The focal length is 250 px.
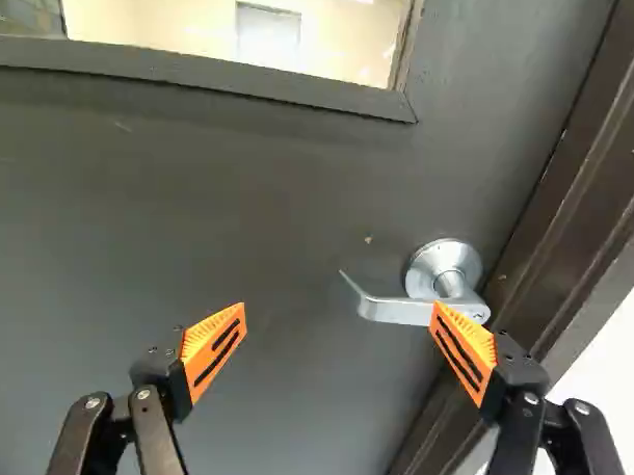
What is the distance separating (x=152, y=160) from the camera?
0.786ft

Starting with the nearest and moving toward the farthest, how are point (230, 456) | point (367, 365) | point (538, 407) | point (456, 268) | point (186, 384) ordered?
point (538, 407)
point (186, 384)
point (456, 268)
point (367, 365)
point (230, 456)

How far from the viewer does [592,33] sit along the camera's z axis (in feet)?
0.602

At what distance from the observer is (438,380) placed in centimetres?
35.2

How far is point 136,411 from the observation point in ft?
0.321

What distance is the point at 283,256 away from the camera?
27.5cm

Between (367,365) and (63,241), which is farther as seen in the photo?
(367,365)

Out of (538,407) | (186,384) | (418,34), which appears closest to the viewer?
(538,407)

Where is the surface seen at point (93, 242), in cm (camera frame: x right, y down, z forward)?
(-23.0, 0.6, 26.6)

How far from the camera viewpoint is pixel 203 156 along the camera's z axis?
0.781 ft

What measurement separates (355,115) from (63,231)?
309 millimetres

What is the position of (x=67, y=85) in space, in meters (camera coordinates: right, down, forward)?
(-0.209, -0.127, 0.220)

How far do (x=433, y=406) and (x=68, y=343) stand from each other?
1.703ft

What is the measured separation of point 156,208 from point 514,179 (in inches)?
13.95

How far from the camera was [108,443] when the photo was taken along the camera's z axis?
10.0 cm

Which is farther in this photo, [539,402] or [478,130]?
[478,130]

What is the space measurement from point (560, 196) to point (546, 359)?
15.2 cm

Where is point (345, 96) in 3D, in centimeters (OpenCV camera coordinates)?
(2.3, -11.4, 20.5)

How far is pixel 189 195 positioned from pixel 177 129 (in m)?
0.058

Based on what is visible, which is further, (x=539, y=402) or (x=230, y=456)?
(x=230, y=456)

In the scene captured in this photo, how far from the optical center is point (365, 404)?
0.378 metres

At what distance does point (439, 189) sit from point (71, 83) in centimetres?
33.7

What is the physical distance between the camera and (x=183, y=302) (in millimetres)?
295
